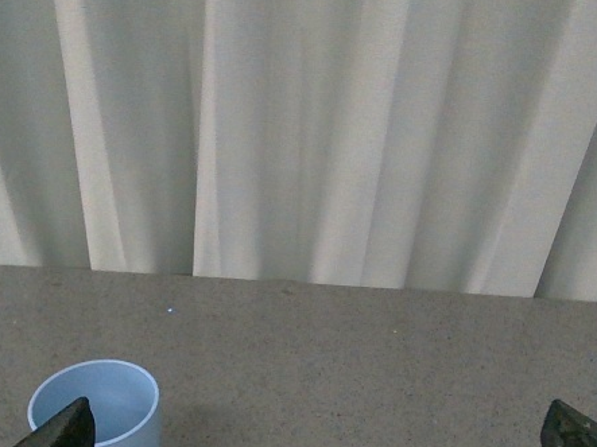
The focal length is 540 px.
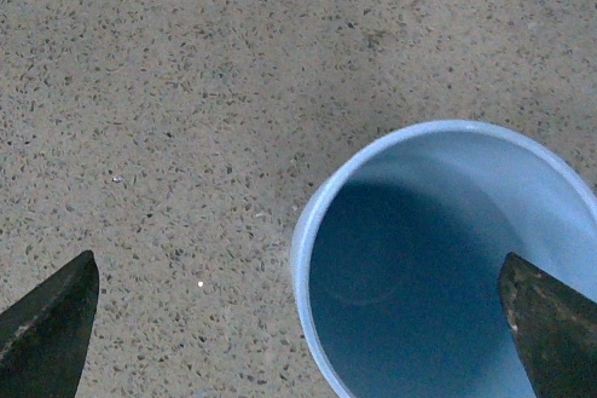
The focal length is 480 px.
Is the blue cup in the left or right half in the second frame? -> right
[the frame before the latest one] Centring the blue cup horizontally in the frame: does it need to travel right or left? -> right
